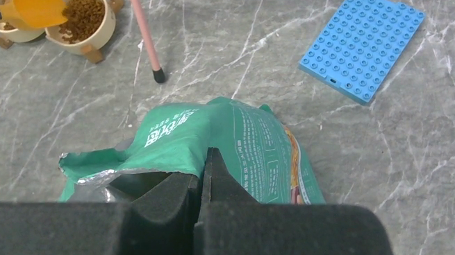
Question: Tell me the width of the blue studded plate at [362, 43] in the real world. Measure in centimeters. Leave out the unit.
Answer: 12.8

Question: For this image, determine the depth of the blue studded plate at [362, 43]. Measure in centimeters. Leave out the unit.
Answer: 50.3

